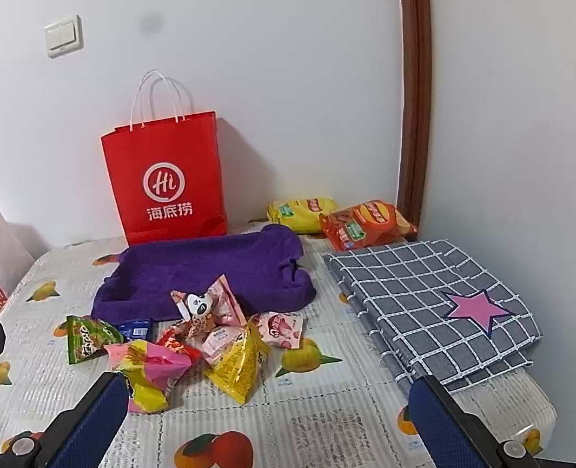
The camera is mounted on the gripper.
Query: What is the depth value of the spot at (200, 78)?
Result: 64.9 centimeters
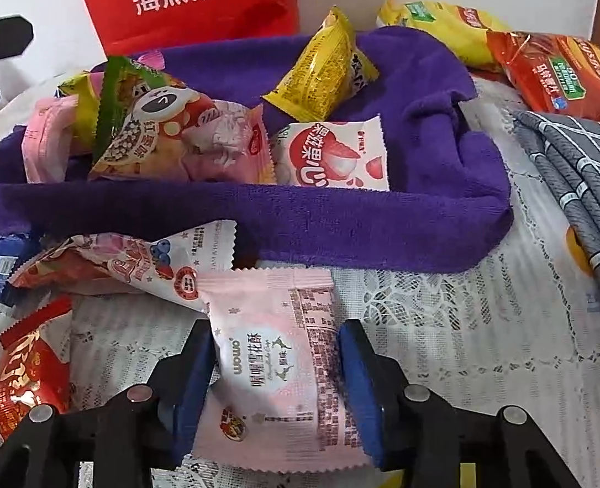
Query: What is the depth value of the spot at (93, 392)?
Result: 11.1 centimeters
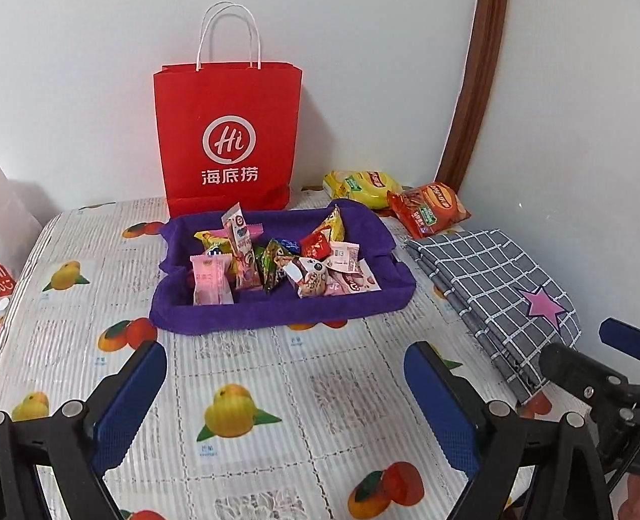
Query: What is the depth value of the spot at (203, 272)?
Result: 36.2 centimeters
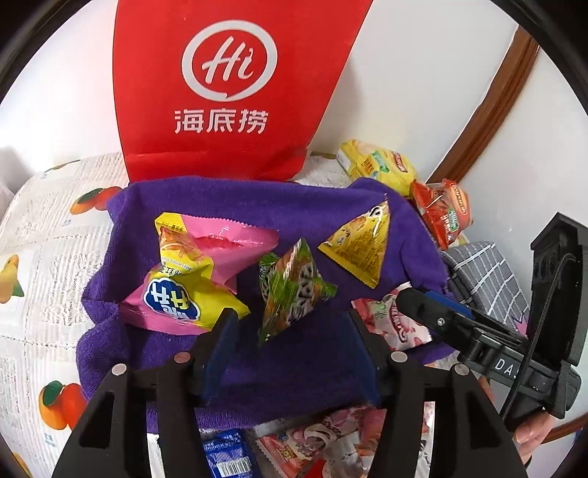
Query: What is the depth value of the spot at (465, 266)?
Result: 25.9 centimeters
